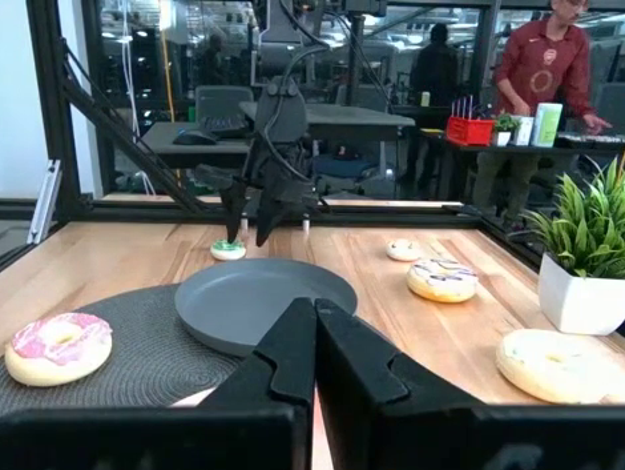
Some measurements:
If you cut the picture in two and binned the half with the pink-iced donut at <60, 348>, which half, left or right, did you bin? left
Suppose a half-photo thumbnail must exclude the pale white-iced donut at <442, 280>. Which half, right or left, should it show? left
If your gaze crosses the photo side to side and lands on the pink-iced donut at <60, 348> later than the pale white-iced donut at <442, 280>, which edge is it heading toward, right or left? left
